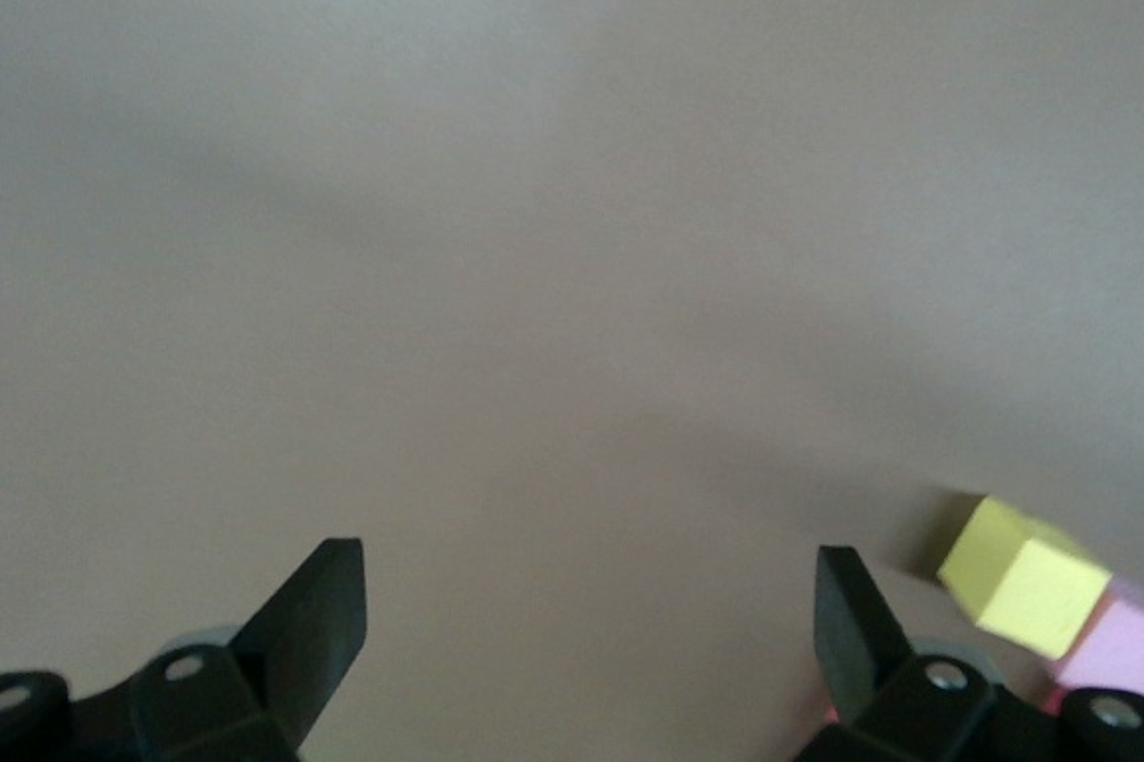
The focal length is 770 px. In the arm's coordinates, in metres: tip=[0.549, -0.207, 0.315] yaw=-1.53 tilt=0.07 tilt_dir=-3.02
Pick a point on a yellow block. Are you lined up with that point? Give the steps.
Yellow block: at (1022, 578)
Going straight down, the gripper lands at: (620, 315)
Offset right in the image ≈ 0.236 m
Offset up in the image ≈ -0.155 m
Image right, in the arm's axes = (cos(yaw), sin(yaw)) = (cos(-1.53), sin(-1.53)) = (0.041, -0.999)
Image up, in the arm's axes = (-sin(yaw), cos(yaw)) = (0.999, 0.041)
Move = offset right × image right + offset up × image up = 0.236 × (0.041, -0.999) + (-0.155) × (0.999, 0.041) = (-0.145, -0.242) m
Goal = tip + move = (0.549, -0.207) + (-0.145, -0.242) = (0.404, -0.449) m
Length of the move = √((-0.145)² + (-0.242)²) = 0.282 m
Lined up (within 0.02 m)? 0.282 ≥ 0.02, so no
